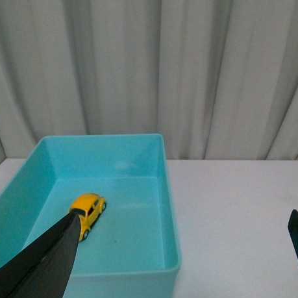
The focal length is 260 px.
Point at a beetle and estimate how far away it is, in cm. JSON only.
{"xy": [88, 210], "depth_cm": 39.7}
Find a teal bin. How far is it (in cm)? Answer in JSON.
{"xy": [171, 215], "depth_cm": 30.4}
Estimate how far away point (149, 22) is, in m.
0.43
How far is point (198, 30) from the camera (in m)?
0.43
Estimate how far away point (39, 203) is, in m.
0.46
